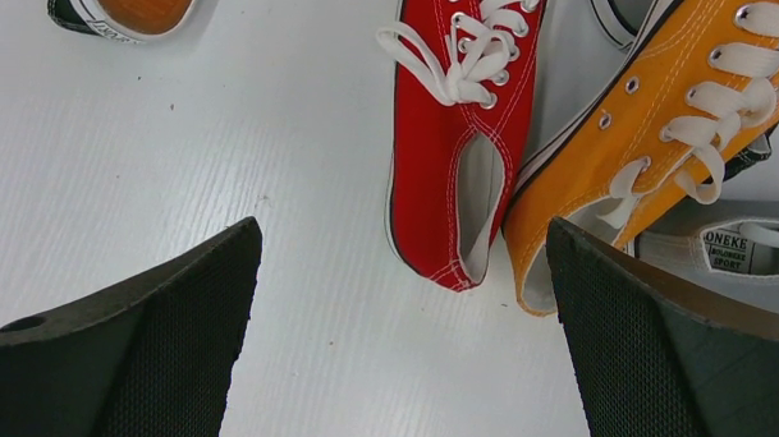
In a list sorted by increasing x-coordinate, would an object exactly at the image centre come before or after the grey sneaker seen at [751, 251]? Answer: before
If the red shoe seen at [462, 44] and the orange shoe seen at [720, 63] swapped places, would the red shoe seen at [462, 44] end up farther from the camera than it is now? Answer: no
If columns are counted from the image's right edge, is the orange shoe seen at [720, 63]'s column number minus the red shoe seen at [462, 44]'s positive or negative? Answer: negative
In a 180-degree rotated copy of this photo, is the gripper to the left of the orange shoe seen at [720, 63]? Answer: no
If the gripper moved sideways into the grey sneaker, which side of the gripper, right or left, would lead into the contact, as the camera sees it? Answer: right
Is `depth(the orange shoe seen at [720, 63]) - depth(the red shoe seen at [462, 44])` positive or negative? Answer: negative
